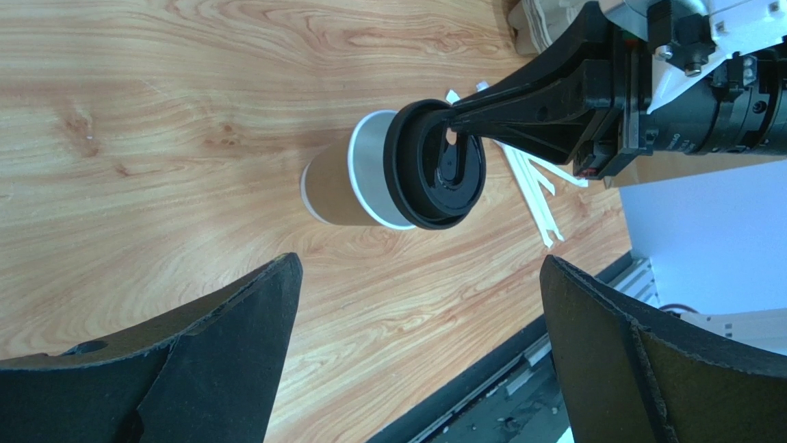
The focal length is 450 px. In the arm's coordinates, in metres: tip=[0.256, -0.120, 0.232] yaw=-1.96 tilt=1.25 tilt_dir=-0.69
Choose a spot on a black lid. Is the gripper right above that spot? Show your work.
Black lid: at (435, 170)
Spot straight below the gripper: (207, 292)
Gap right in the picture: about 0.083 m
Gap up in the picture: about 0.074 m
Picture right, in the arm's axes = (cos(yaw), sin(yaw)) = (cos(-1.96), sin(-1.96)) = (-0.379, -0.925)
Picture up, in the arm's axes = (-sin(yaw), cos(yaw)) = (0.925, -0.379)
Move = gap right * picture right + gap up * picture up = 0.083 * (-0.379, -0.925) + 0.074 * (0.925, -0.379) = (0.037, -0.105) m
New position = tip + move = (0.256, -0.120) + (0.037, -0.105) = (0.293, -0.225) m
Distance to move = sqrt(0.037^2 + (-0.105)^2) = 0.111 m
Lined up (within 0.02 m)? 0.111 >= 0.02, so no
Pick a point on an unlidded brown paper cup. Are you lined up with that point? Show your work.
Unlidded brown paper cup: at (344, 189)
Spot straight below the gripper: (207, 292)
Gap right in the picture: about 0.059 m
Gap up in the picture: about 0.072 m
Picture right, in the arm's axes = (cos(yaw), sin(yaw)) = (cos(-1.96), sin(-1.96)) = (-0.379, -0.925)
Picture up, in the arm's axes = (-sin(yaw), cos(yaw)) = (0.925, -0.379)
Move = gap right * picture right + gap up * picture up = 0.059 * (-0.379, -0.925) + 0.072 * (0.925, -0.379) = (0.044, -0.082) m
New position = tip + move = (0.256, -0.120) + (0.044, -0.082) = (0.300, -0.202) m
Distance to move = sqrt(0.044^2 + (-0.082)^2) = 0.093 m
Lined up (within 0.02 m)? 0.093 >= 0.02, so no
